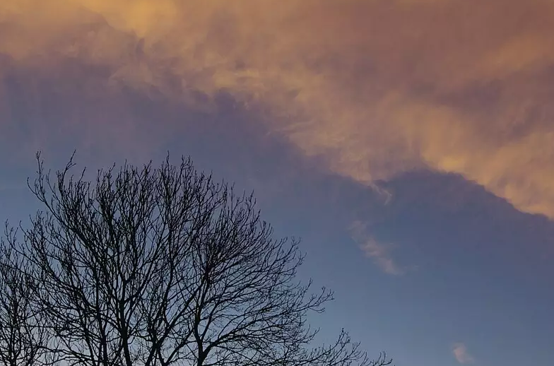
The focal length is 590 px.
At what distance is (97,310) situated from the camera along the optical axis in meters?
10.7

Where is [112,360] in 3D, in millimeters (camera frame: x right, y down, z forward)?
(-2907, 3163, 10528)

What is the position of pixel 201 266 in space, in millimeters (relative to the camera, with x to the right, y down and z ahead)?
(-1496, 1683, 11714)

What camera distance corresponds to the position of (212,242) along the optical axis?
1182 centimetres

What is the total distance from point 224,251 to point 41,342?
12.0 feet

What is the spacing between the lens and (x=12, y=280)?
10652 mm

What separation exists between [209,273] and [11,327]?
11.8ft

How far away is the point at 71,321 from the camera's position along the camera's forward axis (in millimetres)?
10548

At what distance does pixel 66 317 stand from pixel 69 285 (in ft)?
1.83

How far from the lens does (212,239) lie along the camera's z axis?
11.8 m

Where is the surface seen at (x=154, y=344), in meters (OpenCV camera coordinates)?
(-2.24, 2.98, 10.89)

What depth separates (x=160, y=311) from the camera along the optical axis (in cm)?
1121

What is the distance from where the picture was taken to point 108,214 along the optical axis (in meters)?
11.2

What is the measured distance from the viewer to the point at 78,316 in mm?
10669

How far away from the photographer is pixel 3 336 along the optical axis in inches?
400
